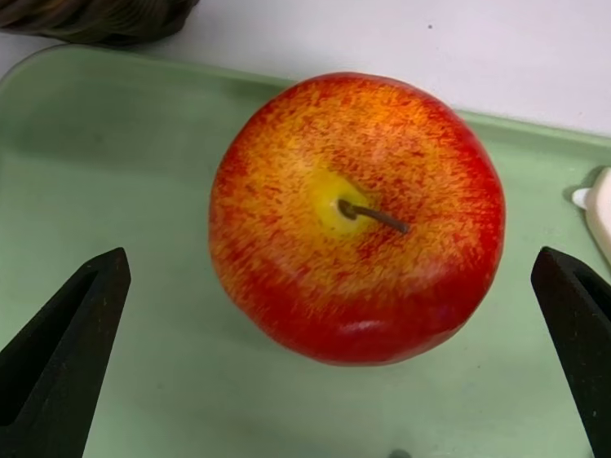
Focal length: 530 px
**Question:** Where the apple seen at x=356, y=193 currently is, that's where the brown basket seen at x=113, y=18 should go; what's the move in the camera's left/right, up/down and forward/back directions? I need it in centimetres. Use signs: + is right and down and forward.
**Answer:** +7.0, +5.9, -3.0

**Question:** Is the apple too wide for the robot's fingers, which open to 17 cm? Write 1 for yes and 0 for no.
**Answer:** 0

